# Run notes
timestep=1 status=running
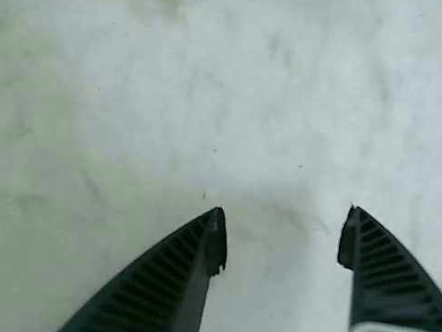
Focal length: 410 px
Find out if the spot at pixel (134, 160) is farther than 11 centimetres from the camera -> Yes
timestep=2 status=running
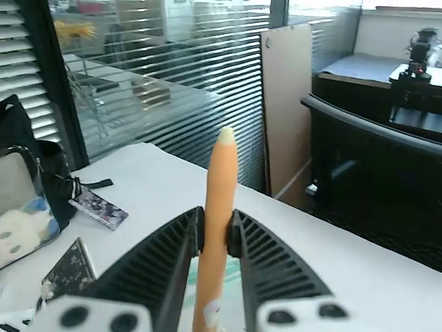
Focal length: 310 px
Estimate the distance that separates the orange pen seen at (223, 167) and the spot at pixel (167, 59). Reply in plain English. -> Approximately 85.7 centimetres.
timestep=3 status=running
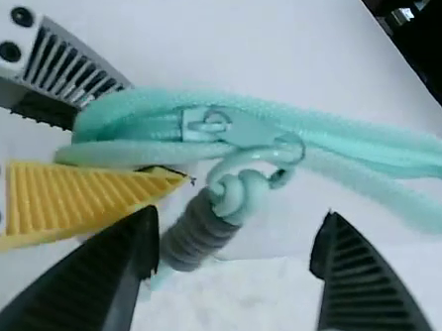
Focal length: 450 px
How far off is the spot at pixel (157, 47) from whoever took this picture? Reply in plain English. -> Its depth is about 38.1 centimetres.
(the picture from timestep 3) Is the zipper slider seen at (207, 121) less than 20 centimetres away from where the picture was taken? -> Yes
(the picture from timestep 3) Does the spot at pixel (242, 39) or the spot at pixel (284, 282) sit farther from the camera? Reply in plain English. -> The spot at pixel (242, 39) is further.
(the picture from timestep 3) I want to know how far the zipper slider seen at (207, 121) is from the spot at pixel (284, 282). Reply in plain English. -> ~24.4 centimetres
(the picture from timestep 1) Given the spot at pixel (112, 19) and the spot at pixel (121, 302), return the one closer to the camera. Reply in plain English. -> That would be the spot at pixel (121, 302).
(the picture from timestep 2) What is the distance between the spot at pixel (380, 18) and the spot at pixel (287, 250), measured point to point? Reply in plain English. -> Looks like 213.4 centimetres.
